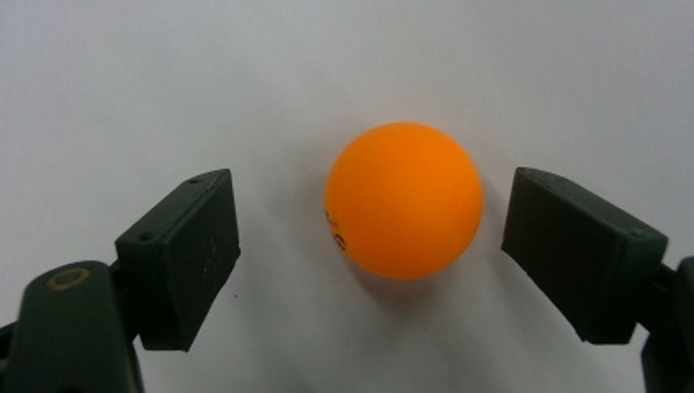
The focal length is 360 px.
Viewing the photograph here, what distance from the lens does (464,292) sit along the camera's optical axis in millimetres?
113

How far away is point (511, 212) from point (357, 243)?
0.042 metres

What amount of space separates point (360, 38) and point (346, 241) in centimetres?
6.9

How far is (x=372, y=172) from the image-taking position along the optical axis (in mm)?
81

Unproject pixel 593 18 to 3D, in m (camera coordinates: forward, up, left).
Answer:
(0.113, 0.057, -0.079)

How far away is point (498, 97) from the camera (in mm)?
114

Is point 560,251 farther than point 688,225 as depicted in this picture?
No

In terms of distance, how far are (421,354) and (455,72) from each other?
0.299 ft

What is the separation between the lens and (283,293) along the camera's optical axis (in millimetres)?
116

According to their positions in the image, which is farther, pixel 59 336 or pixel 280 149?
pixel 280 149

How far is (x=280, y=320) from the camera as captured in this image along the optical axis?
0.116 m

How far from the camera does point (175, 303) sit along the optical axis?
0.217 ft

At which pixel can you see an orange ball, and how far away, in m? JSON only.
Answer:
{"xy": [401, 200], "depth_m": 0.079}

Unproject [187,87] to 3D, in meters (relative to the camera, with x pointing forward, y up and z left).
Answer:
(0.119, 0.037, 0.053)

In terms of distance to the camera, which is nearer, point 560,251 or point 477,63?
point 560,251

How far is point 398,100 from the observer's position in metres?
0.116

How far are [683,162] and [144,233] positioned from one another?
0.493ft

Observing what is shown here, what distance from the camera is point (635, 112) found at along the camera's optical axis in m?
0.112
